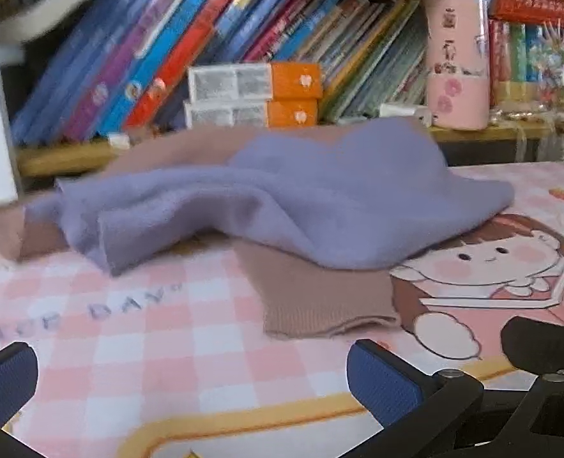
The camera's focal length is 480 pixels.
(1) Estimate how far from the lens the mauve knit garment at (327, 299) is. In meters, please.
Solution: About 0.268 m
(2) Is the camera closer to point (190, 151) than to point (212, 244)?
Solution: No
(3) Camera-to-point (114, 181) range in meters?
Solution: About 0.328 m
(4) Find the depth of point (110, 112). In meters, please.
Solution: About 0.516 m
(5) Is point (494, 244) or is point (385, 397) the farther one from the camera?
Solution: Point (494, 244)
